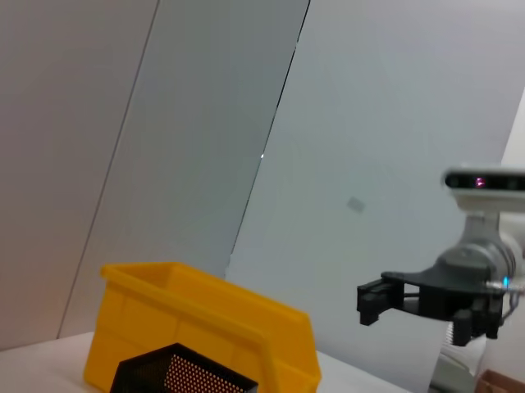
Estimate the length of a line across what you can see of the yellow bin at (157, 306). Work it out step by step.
True size ≈ 22.6 cm
Edges: (97, 327), (311, 328)
Size in pixels = √((311 − 97)² + (328 − 327)²) = 214 px
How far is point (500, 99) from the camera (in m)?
0.836
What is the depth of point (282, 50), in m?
0.915
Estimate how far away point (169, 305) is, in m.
0.471
